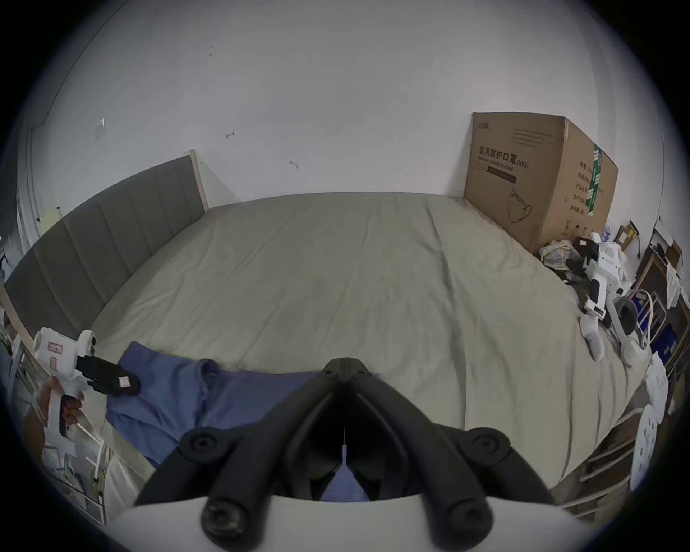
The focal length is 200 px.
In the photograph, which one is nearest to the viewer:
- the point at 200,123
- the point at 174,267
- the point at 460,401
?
the point at 460,401

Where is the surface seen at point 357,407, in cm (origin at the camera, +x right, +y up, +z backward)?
(0.5, -5.6, -7.6)

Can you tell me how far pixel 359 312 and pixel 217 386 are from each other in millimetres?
262

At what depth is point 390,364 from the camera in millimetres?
271

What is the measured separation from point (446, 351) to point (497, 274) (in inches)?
11.54

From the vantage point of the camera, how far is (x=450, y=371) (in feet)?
0.824

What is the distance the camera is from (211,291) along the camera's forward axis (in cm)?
40.8

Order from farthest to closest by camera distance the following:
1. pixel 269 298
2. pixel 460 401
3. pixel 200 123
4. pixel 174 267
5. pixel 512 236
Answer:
1. pixel 200 123
2. pixel 512 236
3. pixel 174 267
4. pixel 269 298
5. pixel 460 401

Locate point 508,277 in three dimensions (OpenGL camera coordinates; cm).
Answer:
(41.6, -0.2, -41.0)

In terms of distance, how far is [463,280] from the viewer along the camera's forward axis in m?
0.408

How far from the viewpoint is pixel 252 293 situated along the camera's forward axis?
401 millimetres

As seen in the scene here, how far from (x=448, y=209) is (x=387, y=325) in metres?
0.686

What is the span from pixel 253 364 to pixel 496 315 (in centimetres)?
44.1

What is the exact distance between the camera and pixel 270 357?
0.929 feet

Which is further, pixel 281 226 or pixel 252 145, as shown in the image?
pixel 252 145

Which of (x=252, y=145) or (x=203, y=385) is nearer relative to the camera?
(x=203, y=385)

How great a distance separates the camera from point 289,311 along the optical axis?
0.360 meters

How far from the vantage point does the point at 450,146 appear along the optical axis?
32.35 inches

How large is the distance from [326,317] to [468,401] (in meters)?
0.262

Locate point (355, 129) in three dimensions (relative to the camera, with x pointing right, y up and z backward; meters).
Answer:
(0.053, 0.696, -0.809)

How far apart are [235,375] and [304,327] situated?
5.37 inches

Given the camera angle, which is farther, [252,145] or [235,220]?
[252,145]

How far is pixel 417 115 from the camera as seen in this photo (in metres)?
0.745
